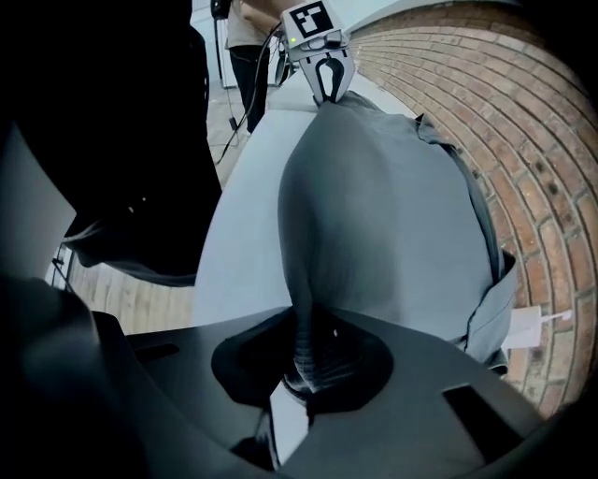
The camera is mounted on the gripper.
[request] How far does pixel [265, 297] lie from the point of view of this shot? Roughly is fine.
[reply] 5 in.
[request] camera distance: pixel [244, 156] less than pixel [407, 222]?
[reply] Nope.
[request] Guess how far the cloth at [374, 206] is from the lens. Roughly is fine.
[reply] 5 in.
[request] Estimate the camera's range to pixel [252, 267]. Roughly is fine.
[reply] 5 in.
